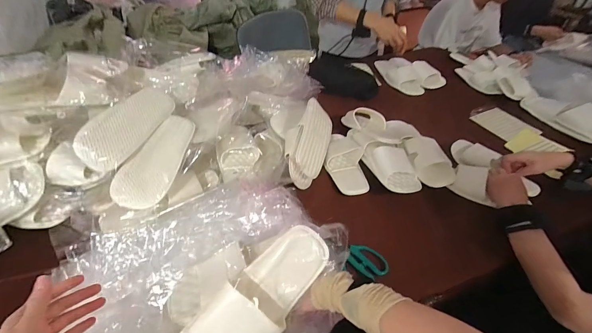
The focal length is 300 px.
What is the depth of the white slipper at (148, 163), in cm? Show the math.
Edges: (195, 124), (118, 205)
Physical size across the line of sight ≈ 24.2 cm
Apparent size = sqrt((195 - 118)^2 + (205 - 124)^2) = 112 px
Depth = focal length * physical size / apparent size = 300 * 24.2 / 112 = 64.8 cm
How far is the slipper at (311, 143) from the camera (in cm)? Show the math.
Edges: (317, 101), (294, 185)
Physical size across the line of sight ≈ 23.1 cm
Apparent size = sqrt((317 - 294)^2 + (185 - 101)^2) = 87 px
Depth = focal length * physical size / apparent size = 300 * 23.1 / 87 = 79.7 cm
